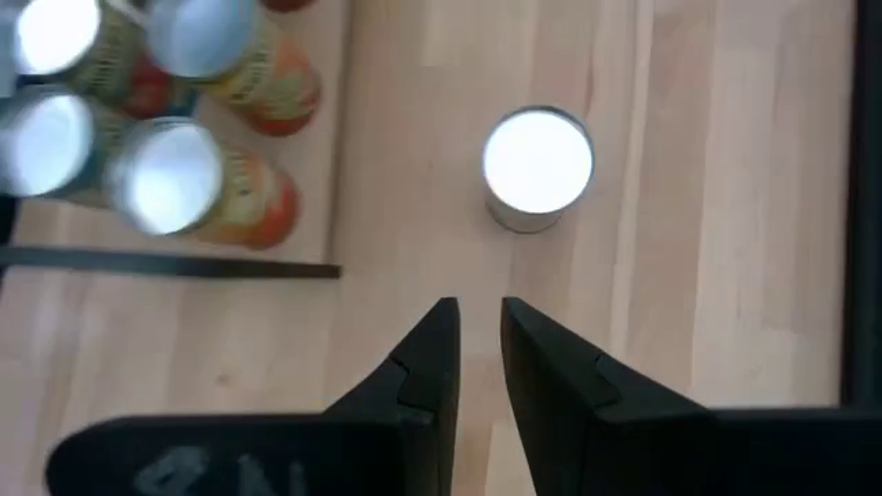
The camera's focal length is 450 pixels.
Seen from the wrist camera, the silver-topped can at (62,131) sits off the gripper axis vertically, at 2.8 centimetres up.
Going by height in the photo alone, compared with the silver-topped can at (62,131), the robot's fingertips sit lower.
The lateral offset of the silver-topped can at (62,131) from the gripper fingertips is 23.0 centimetres to the left.
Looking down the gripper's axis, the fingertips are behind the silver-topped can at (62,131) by 16.6 centimetres.
